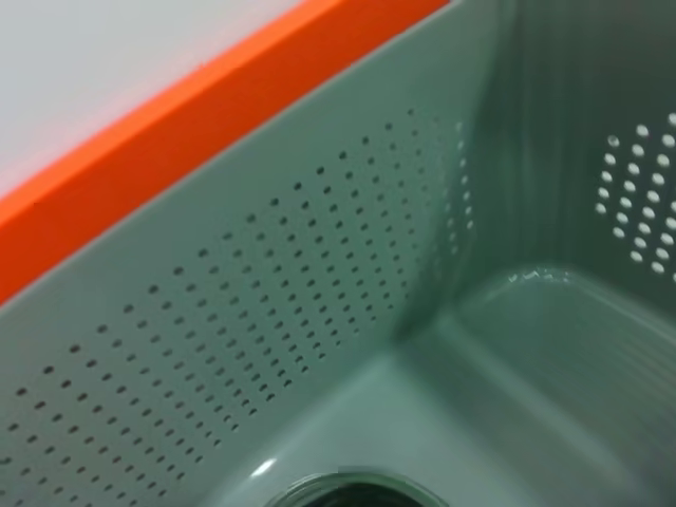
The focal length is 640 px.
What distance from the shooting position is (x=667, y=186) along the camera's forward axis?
251 mm

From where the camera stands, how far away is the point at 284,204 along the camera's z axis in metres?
0.224

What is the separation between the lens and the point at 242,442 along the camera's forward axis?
295 millimetres

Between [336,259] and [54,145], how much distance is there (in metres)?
0.117

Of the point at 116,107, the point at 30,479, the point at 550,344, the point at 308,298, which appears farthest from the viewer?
the point at 550,344

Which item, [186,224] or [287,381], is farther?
[287,381]

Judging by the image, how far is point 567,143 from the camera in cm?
26.6

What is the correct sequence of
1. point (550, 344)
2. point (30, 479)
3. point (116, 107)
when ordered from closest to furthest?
point (116, 107) < point (30, 479) < point (550, 344)

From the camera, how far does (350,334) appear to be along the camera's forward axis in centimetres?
29.8

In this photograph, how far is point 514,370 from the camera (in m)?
0.310

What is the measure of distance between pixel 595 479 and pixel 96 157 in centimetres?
23.3

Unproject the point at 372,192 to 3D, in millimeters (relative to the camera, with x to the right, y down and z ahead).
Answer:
(16, -25, 248)

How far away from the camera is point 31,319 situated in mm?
188

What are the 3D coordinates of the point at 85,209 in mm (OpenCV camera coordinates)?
(-68, -13, 179)

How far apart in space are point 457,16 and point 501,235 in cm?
12.7

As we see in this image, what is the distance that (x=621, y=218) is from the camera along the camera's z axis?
0.920ft

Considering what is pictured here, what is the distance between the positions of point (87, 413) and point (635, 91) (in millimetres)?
224

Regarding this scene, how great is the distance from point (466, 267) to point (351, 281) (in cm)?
7.5

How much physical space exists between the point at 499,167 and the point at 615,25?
0.257 ft

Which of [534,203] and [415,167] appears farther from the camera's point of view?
[534,203]

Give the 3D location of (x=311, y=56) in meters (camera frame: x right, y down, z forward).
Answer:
(-0.006, -0.061, 0.195)

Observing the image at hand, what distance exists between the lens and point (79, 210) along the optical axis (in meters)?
0.179

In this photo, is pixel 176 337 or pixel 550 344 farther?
pixel 550 344
